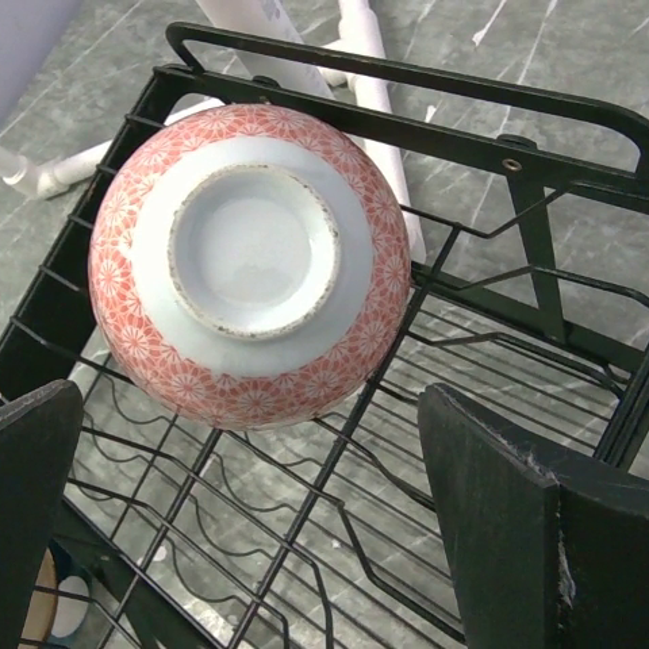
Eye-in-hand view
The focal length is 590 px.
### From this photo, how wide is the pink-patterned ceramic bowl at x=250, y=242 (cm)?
about 9.9 cm

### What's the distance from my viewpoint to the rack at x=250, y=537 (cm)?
about 42.8 cm

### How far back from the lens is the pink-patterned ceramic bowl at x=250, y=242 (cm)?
about 16.0 cm

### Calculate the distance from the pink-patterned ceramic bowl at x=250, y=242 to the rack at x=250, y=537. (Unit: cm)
about 32.2 cm

